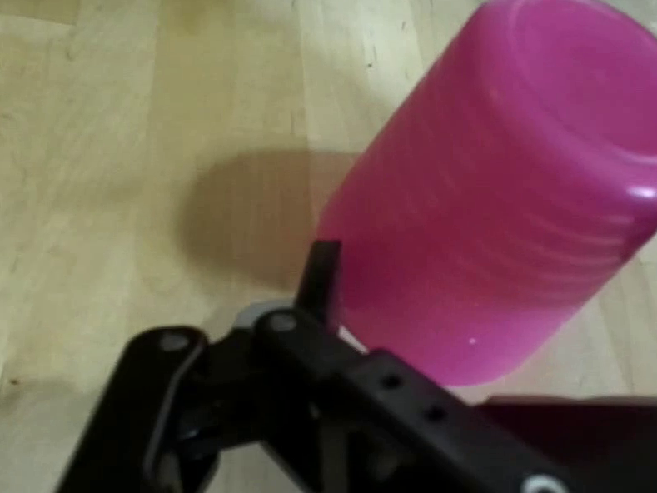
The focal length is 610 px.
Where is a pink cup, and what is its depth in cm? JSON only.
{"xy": [536, 158], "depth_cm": 11.3}
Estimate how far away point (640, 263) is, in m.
0.217
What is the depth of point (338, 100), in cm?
21.1
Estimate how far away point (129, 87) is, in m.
0.185
